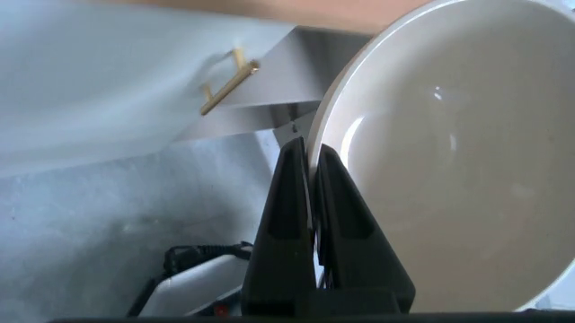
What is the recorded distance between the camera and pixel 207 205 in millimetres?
893

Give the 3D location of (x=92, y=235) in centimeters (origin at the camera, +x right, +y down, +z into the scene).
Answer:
(-47.1, 17.3, 70.7)

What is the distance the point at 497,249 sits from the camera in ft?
0.514

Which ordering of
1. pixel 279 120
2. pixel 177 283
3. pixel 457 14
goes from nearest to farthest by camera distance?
pixel 457 14 → pixel 177 283 → pixel 279 120

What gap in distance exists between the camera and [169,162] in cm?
82.7

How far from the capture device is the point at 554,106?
139mm

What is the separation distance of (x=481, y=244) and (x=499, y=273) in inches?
0.63

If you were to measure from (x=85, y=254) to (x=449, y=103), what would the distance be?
2.696 ft

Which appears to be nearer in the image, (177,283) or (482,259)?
(482,259)

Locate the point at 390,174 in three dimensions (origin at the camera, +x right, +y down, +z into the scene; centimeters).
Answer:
(6.0, 0.6, 16.9)

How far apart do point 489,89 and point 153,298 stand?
2.080 ft

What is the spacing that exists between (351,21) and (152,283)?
0.604m

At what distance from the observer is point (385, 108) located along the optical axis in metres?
0.156

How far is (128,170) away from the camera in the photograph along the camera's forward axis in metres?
0.764

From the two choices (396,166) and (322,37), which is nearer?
(396,166)

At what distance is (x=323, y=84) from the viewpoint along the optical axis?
72.6 centimetres

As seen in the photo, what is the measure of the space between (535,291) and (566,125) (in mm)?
82

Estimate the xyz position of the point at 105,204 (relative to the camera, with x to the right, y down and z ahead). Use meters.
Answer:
(-0.452, 0.099, 0.728)

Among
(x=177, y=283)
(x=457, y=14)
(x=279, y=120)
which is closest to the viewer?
(x=457, y=14)

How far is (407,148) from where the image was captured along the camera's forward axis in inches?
6.59

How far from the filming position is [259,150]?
1.015 meters

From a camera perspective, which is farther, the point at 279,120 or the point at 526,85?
the point at 279,120

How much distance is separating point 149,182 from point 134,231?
13.2cm
